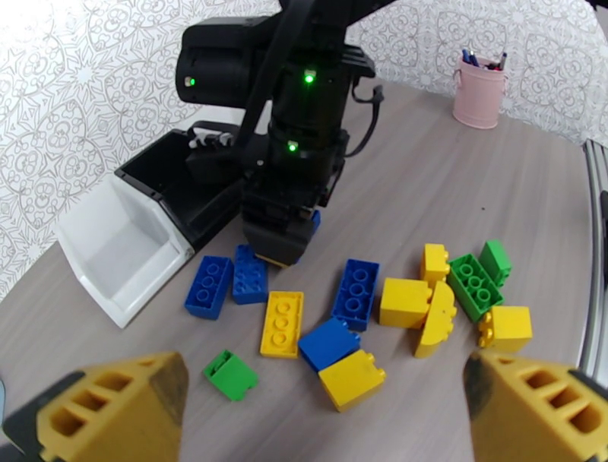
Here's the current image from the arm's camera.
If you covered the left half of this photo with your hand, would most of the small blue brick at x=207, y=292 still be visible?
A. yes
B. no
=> B
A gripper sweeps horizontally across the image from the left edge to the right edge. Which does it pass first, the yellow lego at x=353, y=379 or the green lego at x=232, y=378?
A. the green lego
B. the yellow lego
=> A
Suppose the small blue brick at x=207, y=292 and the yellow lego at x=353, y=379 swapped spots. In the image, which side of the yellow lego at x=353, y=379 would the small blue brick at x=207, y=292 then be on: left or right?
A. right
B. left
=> A
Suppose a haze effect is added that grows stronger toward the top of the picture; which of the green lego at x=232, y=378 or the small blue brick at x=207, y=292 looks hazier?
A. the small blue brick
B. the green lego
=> A
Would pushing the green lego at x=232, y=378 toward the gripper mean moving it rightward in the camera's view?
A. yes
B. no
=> A
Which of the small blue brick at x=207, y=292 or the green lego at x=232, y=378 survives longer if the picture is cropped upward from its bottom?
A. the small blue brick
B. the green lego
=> A
